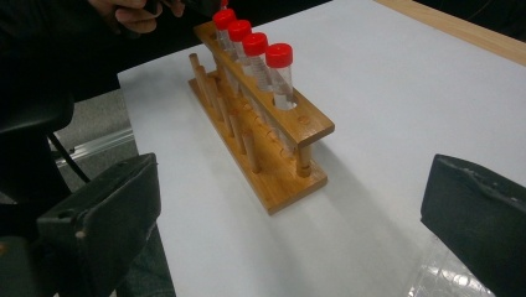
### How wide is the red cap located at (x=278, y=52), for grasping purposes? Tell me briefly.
Something like 0.8 inches.

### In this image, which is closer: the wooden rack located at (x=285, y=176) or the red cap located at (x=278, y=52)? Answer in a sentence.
That's the red cap.

